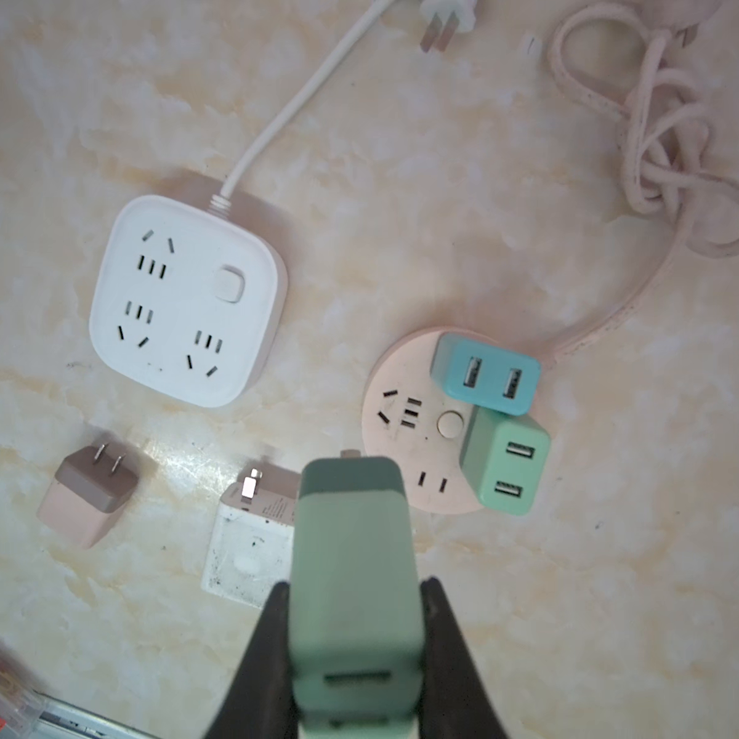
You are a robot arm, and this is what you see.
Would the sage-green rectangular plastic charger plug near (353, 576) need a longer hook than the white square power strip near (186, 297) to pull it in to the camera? No.
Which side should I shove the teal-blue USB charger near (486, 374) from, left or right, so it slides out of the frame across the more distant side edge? Right.
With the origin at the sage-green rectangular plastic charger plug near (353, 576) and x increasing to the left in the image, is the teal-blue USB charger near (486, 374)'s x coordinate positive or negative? Negative.
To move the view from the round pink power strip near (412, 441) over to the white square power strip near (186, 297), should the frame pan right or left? Left.
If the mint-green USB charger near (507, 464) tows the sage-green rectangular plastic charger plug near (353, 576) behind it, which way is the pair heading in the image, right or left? Right.
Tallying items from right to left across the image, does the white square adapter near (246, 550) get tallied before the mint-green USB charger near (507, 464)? No.
